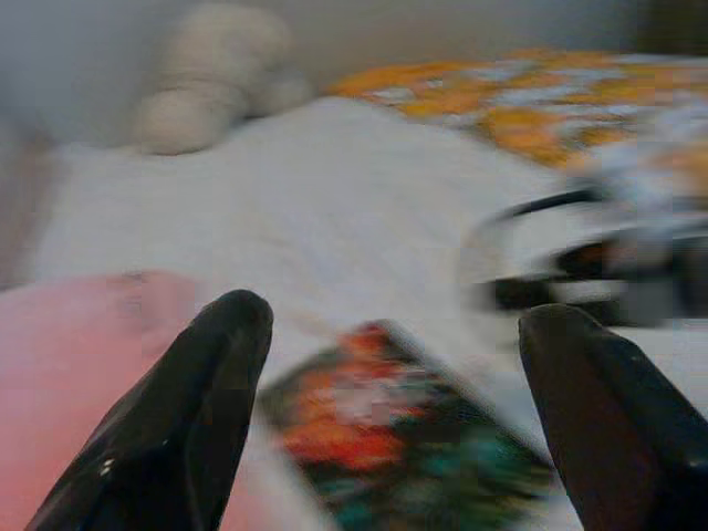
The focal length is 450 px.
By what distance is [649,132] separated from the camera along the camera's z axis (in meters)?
0.77

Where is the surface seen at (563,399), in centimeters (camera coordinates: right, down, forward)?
(3.8, 2.4, 8.4)

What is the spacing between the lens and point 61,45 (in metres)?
0.94

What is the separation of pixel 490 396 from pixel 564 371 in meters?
0.31

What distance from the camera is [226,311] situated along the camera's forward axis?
0.296 feet

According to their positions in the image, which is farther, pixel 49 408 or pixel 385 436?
pixel 385 436

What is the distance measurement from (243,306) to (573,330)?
66 mm

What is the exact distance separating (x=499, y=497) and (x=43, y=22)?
115.3 centimetres

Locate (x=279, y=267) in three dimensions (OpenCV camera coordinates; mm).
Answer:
(-99, -2, 567)

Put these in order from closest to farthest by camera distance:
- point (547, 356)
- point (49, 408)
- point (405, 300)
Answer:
point (547, 356)
point (49, 408)
point (405, 300)

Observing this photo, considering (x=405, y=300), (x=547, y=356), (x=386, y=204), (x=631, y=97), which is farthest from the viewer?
(x=631, y=97)

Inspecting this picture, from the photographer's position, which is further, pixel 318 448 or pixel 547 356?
pixel 318 448

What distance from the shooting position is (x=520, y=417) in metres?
0.35

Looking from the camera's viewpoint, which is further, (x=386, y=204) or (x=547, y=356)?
(x=386, y=204)

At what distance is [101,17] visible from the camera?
0.95m

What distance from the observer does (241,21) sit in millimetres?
996

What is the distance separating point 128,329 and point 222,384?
0.925 ft

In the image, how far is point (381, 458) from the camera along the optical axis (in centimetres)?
33.1

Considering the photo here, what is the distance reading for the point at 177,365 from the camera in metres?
0.07

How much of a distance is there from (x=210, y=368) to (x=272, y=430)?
317 mm

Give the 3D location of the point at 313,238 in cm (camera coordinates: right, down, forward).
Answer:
(-6.1, -4.1, 61.7)

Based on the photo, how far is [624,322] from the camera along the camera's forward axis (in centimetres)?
23.8
